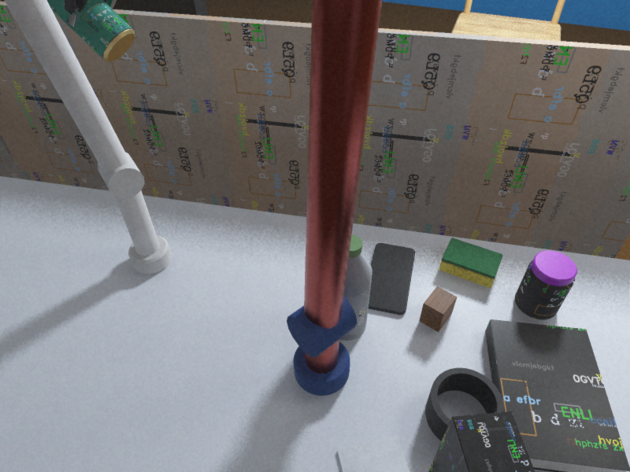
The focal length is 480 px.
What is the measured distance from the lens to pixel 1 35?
1.07 metres

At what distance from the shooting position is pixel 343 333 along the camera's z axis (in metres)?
0.61

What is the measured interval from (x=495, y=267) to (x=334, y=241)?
0.44 meters

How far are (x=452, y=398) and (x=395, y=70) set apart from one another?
616 mm

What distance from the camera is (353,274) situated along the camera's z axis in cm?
65.2

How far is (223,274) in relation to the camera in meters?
0.85

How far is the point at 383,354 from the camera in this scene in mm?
730

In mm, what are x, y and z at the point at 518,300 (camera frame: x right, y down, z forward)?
(329, 104, 778)

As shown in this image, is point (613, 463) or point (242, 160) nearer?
point (613, 463)

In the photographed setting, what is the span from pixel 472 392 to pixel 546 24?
2002mm

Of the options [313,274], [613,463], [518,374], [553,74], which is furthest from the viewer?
[553,74]

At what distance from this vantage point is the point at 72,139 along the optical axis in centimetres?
124.9

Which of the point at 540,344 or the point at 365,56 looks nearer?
the point at 365,56

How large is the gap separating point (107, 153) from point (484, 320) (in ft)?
2.06

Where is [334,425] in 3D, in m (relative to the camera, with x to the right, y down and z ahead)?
(0.026, 0.258, 0.652)

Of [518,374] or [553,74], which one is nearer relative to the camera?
[518,374]

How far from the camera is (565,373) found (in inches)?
26.38

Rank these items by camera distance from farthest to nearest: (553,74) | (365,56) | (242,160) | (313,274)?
(242,160)
(553,74)
(313,274)
(365,56)

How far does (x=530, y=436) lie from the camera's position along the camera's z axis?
608mm

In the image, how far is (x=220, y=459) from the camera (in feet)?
2.04

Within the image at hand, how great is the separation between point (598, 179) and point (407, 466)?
0.76m

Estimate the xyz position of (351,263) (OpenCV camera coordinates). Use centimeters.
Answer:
(4.9, 3.8, 64.7)

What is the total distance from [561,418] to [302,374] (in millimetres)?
344
